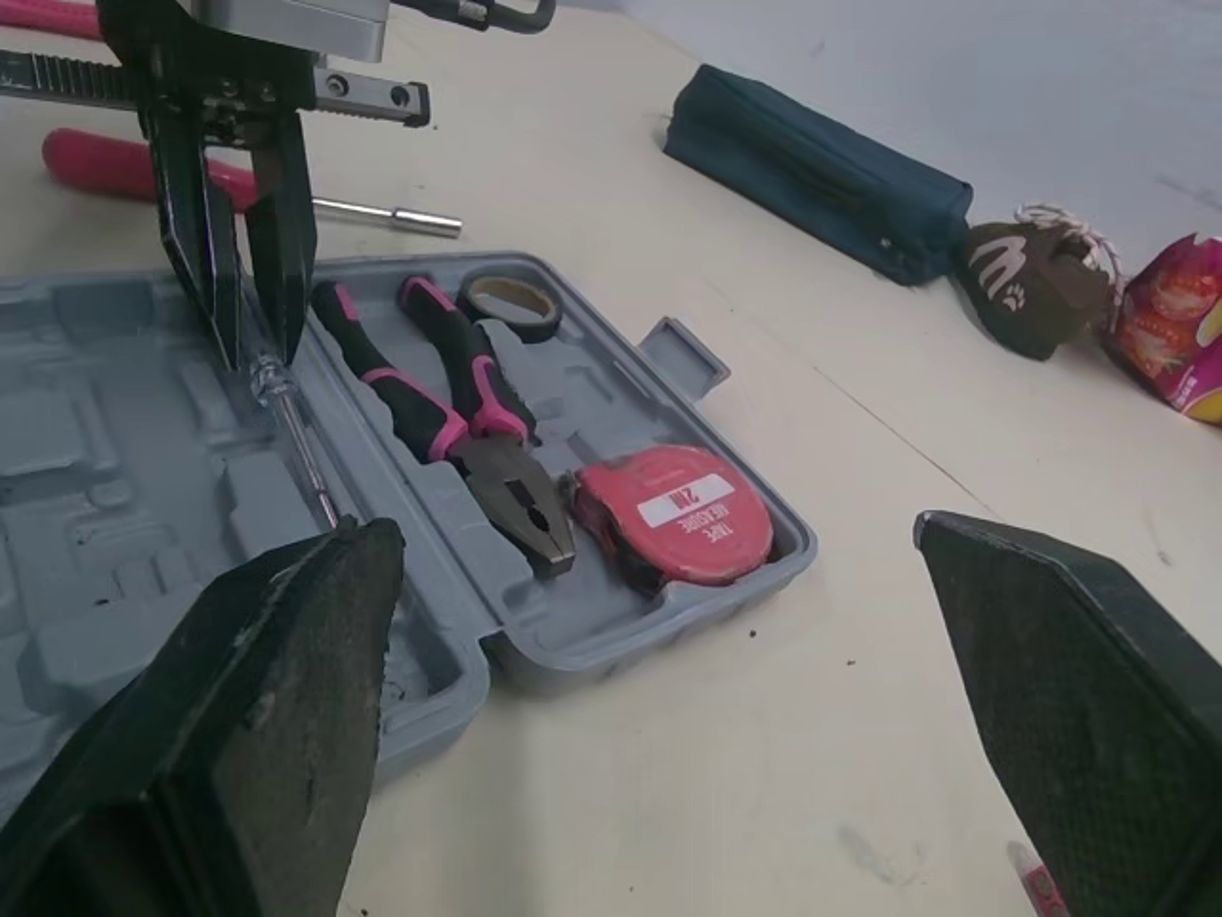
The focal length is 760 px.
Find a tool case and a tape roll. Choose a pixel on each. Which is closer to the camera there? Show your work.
Tool case: pixel (146, 478), depth ≈ 20.9 cm
Tape roll: pixel (510, 300), depth ≈ 33.5 cm
Compare the depths: 20.9 < 33.5
Closer: tool case
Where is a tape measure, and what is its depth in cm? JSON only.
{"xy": [673, 514], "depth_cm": 24.4}
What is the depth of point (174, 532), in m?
0.198
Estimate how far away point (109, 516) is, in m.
0.197
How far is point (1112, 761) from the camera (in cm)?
6.4
